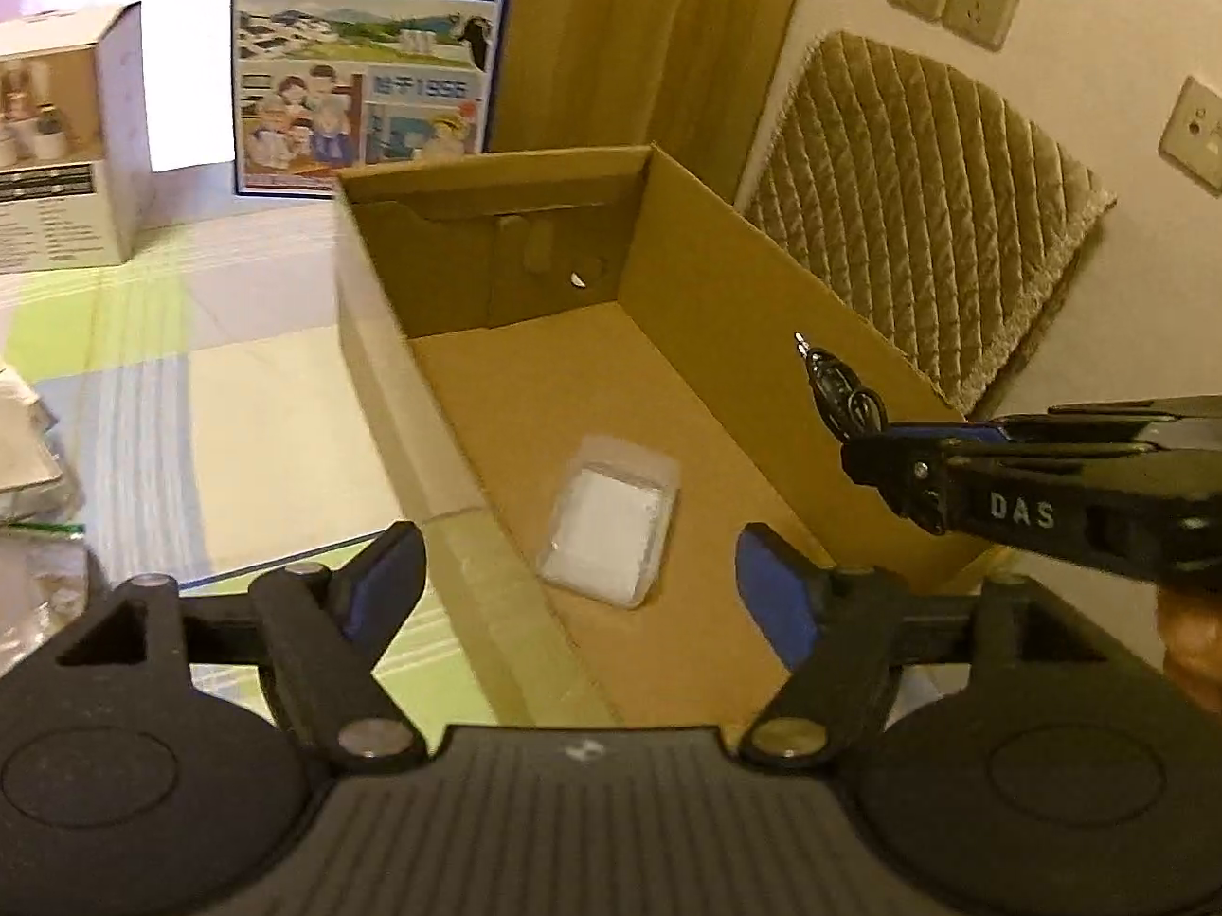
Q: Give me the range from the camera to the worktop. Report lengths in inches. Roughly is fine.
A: Around 15 inches.
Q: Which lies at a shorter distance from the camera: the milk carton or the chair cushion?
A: The milk carton.
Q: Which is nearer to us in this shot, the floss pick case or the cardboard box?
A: The floss pick case.
